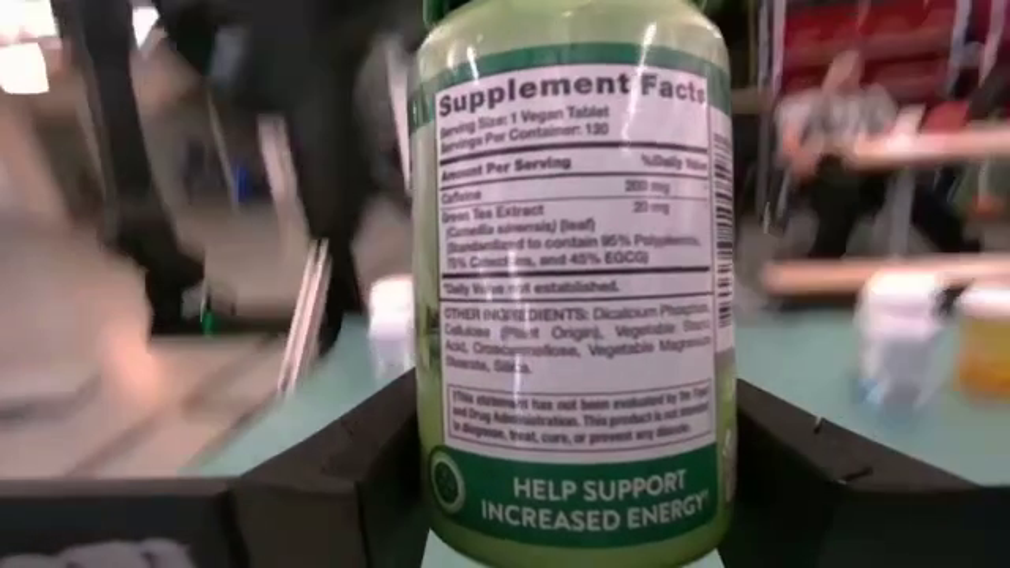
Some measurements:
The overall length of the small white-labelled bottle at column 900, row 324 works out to 8.9 cm.
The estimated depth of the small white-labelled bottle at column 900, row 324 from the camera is 32.0 cm.
